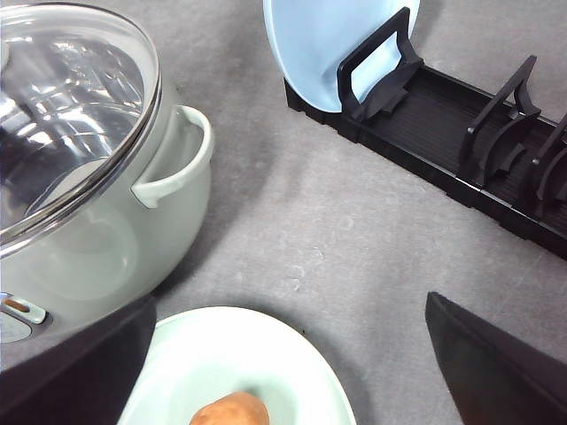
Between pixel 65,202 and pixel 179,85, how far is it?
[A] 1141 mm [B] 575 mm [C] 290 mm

[C] 290 mm

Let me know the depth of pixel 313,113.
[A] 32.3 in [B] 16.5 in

[B] 16.5 in

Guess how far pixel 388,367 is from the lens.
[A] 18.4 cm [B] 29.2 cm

[B] 29.2 cm

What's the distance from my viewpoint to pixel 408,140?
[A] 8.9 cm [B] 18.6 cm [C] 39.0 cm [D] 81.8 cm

[C] 39.0 cm

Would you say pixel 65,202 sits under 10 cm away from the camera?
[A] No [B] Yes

[A] No

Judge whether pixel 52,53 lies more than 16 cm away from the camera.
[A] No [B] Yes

[B] Yes

